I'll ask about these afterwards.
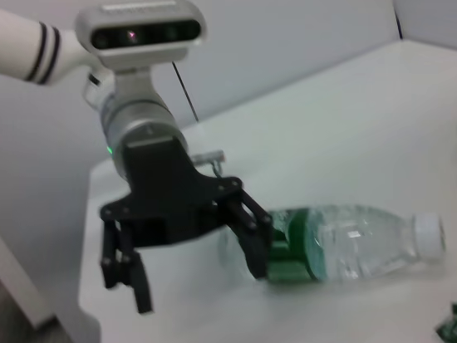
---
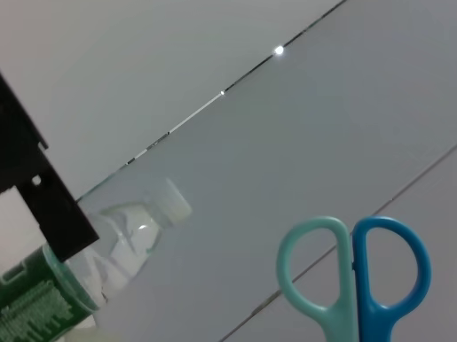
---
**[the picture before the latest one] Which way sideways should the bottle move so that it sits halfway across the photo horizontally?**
left

